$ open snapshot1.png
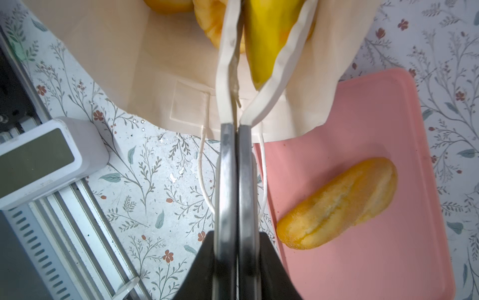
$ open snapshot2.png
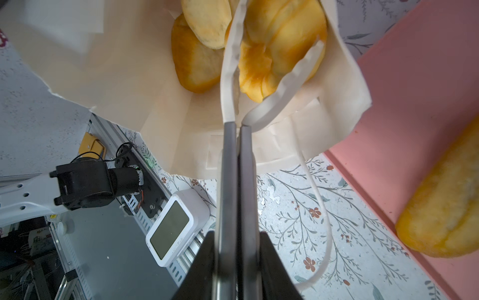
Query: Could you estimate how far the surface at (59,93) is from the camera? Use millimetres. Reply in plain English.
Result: From the lens, the surface at (59,93) is about 103 mm away.
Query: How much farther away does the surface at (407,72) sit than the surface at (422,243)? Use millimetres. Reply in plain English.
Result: The distance from the camera to the surface at (407,72) exceeds that to the surface at (422,243) by 34 mm.
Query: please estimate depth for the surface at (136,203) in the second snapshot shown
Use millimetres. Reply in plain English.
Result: The surface at (136,203) in the second snapshot shown appears at a camera distance of 443 mm.
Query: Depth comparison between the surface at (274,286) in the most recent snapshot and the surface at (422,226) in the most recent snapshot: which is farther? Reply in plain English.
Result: Between the surface at (422,226) in the most recent snapshot and the surface at (274,286) in the most recent snapshot, the one that lies farther from the camera is the surface at (422,226) in the most recent snapshot.
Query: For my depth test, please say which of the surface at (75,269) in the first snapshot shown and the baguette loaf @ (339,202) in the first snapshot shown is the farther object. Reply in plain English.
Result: Of the two, the surface at (75,269) in the first snapshot shown and the baguette loaf @ (339,202) in the first snapshot shown, the farther is the surface at (75,269) in the first snapshot shown.
